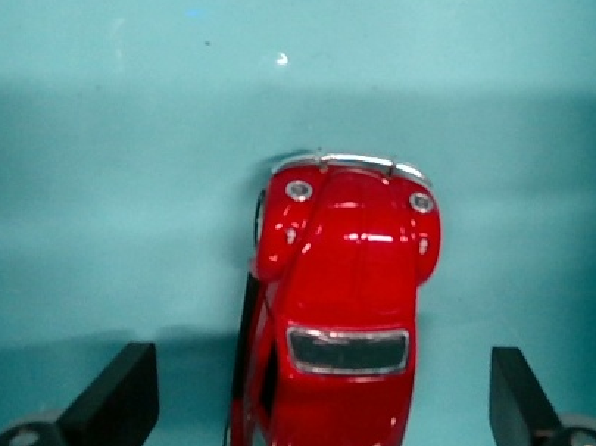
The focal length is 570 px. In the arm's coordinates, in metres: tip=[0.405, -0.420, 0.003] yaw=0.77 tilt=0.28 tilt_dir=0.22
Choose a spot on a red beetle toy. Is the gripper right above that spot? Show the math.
Red beetle toy: pixel (340, 327)
Spot straight below the gripper: (327, 359)
Offset right in the picture ≈ -0.002 m
Offset up in the picture ≈ 0.027 m
Picture right, in the arm's axes = (cos(yaw), sin(yaw)) = (cos(0.77), sin(0.77)) = (0.718, 0.696)
Picture up, in the arm's axes = (-sin(yaw), cos(yaw)) = (-0.696, 0.718)
Move = offset right × picture right + offset up × picture up = -0.002 × (0.718, 0.696) + 0.027 × (-0.696, 0.718) = (-0.020, 0.018) m
Target = tip + move = (0.405, -0.420) + (-0.020, 0.018) = (0.385, -0.402) m
Length of the move = √((-0.020)² + 0.018²) = 0.027 m
Lined up (within 0.02 m)? 0.027 ≥ 0.02, so no
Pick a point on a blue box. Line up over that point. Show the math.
Blue box: pixel (68, 18)
Spot straight below the gripper: (327, 359)
Offset right in the picture ≈ -0.057 m
Offset up in the picture ≈ 0.097 m
Picture right, in the arm's axes = (cos(yaw), sin(yaw)) = (cos(0.77), sin(0.77)) = (0.718, 0.696)
Picture up, in the arm's axes = (-sin(yaw), cos(yaw)) = (-0.696, 0.718)
Move = offset right × picture right + offset up × picture up = -0.057 × (0.718, 0.696) + 0.097 × (-0.696, 0.718) = (-0.108, 0.030) m
Target = tip + move = (0.405, -0.420) + (-0.108, 0.030) = (0.297, -0.390) m
Length of the move = √((-0.108)² + 0.030²) = 0.112 m
Lined up before the move (within 0.02 m)? 0.112 ≥ 0.02, so no
